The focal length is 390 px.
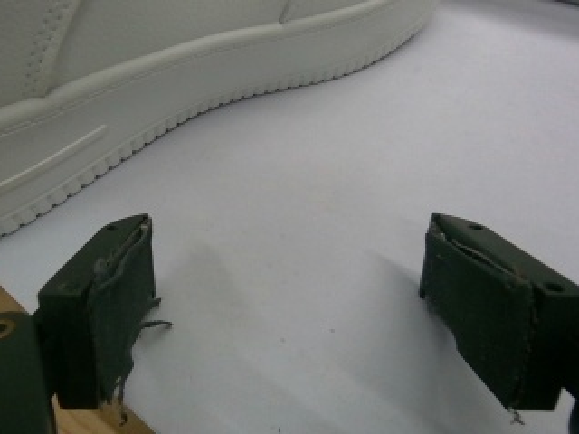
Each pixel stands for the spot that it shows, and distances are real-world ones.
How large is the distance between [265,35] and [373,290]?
9.2 cm

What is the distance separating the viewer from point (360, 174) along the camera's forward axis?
13.6 cm

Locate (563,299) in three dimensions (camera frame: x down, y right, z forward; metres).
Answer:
(0.012, 0.040, 0.061)

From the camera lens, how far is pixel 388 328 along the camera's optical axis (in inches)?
4.03

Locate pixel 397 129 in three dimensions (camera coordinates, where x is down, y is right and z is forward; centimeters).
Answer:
(-3.3, 4.0, 15.2)

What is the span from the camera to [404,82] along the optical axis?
0.561ft

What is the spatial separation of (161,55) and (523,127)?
13.4cm

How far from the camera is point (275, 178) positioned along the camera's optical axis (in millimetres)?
132

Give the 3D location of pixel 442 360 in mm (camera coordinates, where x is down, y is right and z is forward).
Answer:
(33, 34, 92)

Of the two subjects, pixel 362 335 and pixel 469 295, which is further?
pixel 362 335

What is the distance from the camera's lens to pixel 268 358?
0.312 feet

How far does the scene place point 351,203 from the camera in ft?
0.42

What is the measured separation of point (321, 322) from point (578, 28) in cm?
20.9

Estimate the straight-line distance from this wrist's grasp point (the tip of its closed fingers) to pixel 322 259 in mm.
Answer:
12

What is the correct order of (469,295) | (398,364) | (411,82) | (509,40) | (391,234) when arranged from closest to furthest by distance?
(469,295)
(398,364)
(391,234)
(411,82)
(509,40)

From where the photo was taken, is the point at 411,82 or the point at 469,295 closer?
the point at 469,295

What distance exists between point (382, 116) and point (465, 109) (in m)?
0.03

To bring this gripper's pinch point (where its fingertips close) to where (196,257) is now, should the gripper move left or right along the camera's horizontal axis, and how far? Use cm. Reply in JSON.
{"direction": "left", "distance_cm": 2.6}

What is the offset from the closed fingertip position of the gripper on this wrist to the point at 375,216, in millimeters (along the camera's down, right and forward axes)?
(-7, 28, 12)

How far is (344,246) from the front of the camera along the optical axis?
11.7 cm

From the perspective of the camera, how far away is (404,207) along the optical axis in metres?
0.13

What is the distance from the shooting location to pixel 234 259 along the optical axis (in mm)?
112

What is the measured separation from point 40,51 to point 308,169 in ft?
0.28

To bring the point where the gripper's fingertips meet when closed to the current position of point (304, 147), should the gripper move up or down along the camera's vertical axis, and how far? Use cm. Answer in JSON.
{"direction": "up", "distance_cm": 3.1}

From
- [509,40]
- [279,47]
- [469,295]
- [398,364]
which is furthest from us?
[509,40]

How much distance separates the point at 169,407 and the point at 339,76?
142 mm

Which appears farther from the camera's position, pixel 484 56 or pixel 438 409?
pixel 484 56
